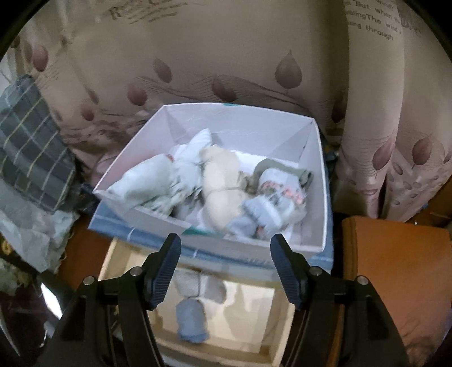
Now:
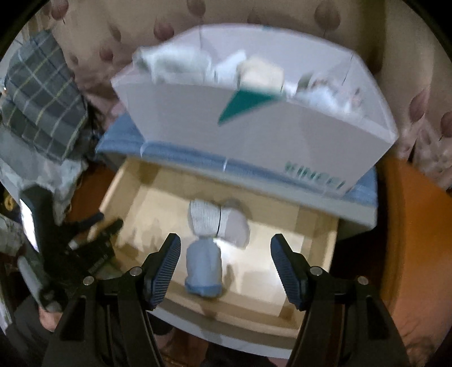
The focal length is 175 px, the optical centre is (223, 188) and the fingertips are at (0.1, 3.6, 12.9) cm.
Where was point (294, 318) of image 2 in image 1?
[270, 354]
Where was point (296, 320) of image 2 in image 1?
[271, 355]
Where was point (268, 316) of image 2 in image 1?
[249, 354]
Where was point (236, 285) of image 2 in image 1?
[219, 331]
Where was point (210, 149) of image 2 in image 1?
[182, 242]
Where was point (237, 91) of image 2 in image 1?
[189, 229]
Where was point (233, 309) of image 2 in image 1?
[219, 351]
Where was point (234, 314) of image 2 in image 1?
[220, 355]
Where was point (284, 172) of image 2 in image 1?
[239, 260]
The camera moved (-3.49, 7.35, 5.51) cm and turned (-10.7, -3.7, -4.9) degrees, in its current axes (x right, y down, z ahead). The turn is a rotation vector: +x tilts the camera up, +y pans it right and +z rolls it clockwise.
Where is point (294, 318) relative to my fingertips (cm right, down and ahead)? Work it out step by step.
Same point in image 1: (270, 354)
Lens distortion: too large to triangulate
Estimated depth ≈ 21.2 cm
Right of the camera ≈ 11.7 cm
Down from the camera ≈ 21.6 cm
Offset = (right, down, depth) − fingertips = (11.7, 21.6, 21.2) − (0.1, 3.6, 12.9) = (11.6, 18.0, 8.3) cm
Is that point where the fingertips would close? no
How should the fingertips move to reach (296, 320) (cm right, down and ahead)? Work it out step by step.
Same point in image 1: (271, 355)
Lens distortion: too large to triangulate
Estimated depth ≈ 20.2 cm
Right of the camera ≈ 11.6 cm
Down from the camera ≈ 21.1 cm
Offset = (right, down, depth) − fingertips = (11.6, 21.1, 20.2) − (0.1, 3.6, 12.9) = (11.5, 17.5, 7.3) cm
Is that point where the fingertips would close? no
